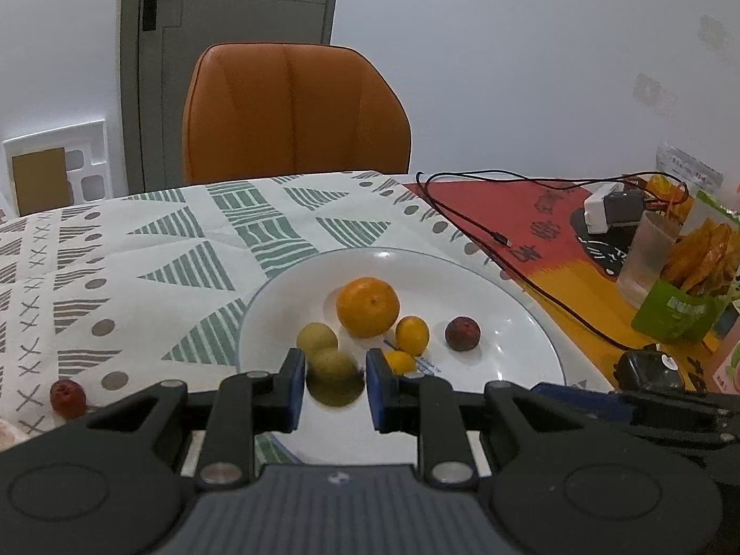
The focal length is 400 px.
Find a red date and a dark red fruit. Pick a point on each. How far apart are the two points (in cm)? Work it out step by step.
Red date: at (67, 397), depth ≈ 17.9 cm
Dark red fruit: at (462, 333), depth ≈ 26.5 cm
Difference across the image ≈ 24.5 cm
Depth difference = 26.5 - 17.9 = 8.6 cm
Total distance = √(difference across the image² + depth difference²) = √(24.5² + 8.6²) = 26.0 cm
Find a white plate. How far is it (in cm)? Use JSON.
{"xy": [501, 292], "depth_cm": 28.3}
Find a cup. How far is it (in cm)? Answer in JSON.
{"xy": [652, 255], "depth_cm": 33.3}
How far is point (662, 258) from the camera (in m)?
0.317
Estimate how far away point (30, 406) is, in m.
0.175
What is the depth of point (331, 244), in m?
0.372
